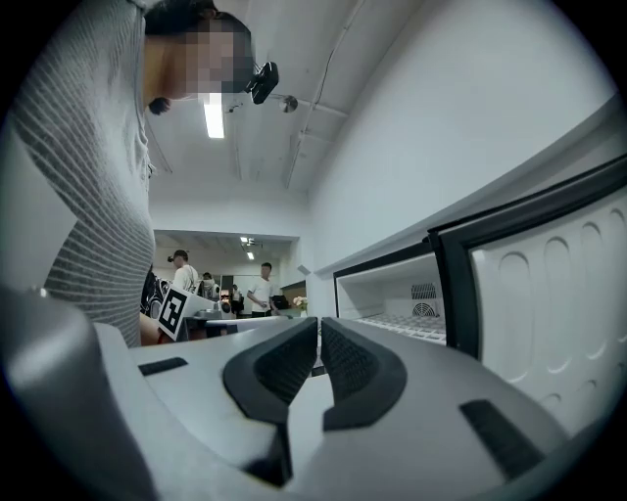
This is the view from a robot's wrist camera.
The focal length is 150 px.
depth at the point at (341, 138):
1.53m
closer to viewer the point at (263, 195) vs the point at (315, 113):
the point at (315, 113)
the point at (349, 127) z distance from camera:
1.36m
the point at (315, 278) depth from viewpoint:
2.26m
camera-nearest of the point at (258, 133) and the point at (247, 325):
the point at (247, 325)
